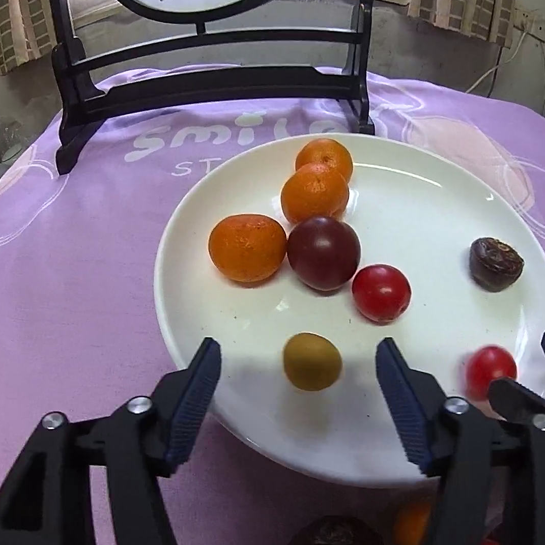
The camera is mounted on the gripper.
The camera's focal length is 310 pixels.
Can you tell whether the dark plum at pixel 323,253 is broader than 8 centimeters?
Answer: Nope
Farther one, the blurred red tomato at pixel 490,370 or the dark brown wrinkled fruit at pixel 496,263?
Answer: Looks like the dark brown wrinkled fruit.
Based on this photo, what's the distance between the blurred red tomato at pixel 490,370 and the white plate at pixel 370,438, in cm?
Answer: Around 6.8 centimeters, point to point.
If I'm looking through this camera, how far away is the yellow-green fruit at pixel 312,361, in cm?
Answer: The camera is 13.6 centimeters from the yellow-green fruit at pixel 312,361.
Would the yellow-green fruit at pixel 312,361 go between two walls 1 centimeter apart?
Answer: Nope
